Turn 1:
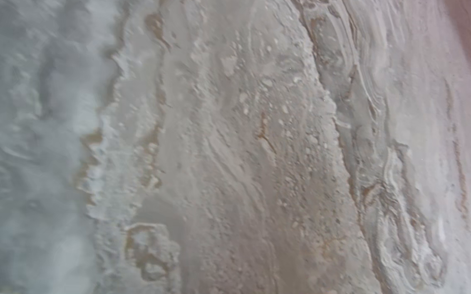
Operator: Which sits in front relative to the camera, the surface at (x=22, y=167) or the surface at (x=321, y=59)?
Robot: The surface at (x=22, y=167)
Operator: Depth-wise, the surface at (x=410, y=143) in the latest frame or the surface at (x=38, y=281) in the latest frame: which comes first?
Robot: The surface at (x=38, y=281) in the latest frame
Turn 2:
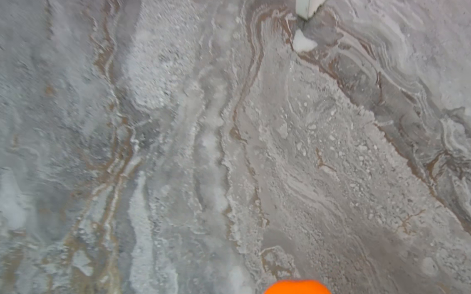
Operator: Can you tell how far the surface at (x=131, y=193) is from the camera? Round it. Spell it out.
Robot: Twenty centimetres
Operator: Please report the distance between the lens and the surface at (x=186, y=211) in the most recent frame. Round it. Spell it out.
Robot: Nineteen centimetres
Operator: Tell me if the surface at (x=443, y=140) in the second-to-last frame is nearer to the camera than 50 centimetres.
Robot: Yes
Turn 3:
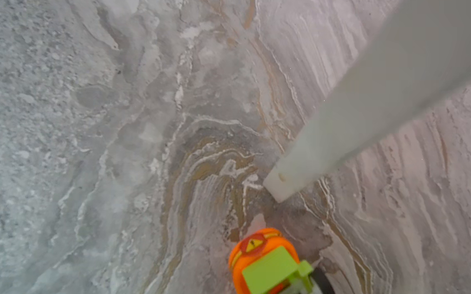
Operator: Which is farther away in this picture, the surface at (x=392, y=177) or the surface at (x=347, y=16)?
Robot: The surface at (x=347, y=16)
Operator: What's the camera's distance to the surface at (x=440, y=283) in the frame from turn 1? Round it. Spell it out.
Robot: Seventeen centimetres
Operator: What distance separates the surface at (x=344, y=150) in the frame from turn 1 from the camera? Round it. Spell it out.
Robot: Sixteen centimetres
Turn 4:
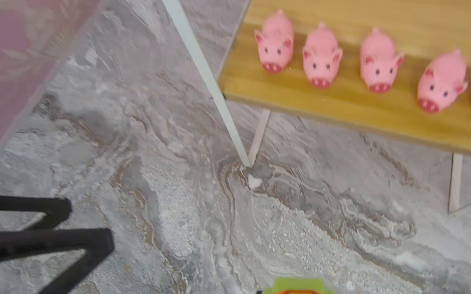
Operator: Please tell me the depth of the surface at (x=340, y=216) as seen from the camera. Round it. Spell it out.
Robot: Thirty-five centimetres
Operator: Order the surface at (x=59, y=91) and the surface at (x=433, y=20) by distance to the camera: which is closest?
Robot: The surface at (x=433, y=20)
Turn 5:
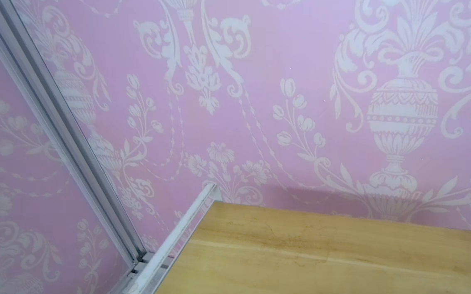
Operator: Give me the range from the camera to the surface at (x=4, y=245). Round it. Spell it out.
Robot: Fifty-seven centimetres
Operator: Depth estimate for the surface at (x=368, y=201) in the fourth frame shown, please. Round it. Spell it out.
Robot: Thirty-five centimetres
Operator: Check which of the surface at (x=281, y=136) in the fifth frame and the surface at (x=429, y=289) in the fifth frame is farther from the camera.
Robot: The surface at (x=281, y=136) in the fifth frame
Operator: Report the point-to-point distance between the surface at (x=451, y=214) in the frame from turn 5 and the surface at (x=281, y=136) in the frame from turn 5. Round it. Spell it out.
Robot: Twenty-six centimetres
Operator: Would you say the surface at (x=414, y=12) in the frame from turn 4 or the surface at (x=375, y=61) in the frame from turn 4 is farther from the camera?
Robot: The surface at (x=414, y=12) in the frame from turn 4
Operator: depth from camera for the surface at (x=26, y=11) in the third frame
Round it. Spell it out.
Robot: Fifteen centimetres
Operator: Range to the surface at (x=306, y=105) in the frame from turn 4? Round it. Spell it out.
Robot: Twenty-four centimetres
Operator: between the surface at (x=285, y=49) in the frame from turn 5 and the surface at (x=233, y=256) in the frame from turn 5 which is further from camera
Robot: The surface at (x=285, y=49) in the frame from turn 5
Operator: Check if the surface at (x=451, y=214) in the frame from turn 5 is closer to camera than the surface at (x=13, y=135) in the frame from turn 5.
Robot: Yes
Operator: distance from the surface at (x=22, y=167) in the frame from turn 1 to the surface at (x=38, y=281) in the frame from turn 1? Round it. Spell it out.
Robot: Three centimetres
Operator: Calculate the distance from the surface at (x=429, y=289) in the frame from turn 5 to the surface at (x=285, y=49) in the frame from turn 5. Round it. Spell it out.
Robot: Twenty-eight centimetres
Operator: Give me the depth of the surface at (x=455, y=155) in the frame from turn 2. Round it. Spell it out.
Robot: Seventeen centimetres
